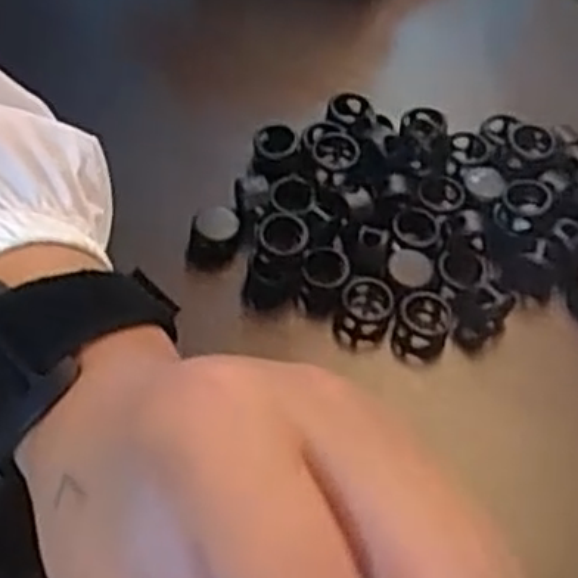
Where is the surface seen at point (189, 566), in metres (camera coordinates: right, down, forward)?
(-0.018, 0.050, 0.176)

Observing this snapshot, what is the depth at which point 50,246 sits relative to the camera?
0.26m

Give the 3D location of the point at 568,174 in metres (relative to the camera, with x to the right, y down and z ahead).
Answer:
(0.096, -0.040, 0.336)

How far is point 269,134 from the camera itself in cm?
35.1

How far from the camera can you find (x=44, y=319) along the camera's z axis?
229mm

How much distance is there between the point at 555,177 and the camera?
333mm

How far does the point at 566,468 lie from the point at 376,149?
11.9cm

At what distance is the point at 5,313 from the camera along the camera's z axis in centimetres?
22.6

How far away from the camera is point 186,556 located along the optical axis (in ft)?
0.58

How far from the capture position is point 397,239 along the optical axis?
324mm

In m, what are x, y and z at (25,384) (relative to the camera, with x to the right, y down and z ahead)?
(-0.062, 0.022, 0.221)

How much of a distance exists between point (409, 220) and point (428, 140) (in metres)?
0.03

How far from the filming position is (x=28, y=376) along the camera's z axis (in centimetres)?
22.1

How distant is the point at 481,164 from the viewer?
1.130 ft

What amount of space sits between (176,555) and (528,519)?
0.14 metres
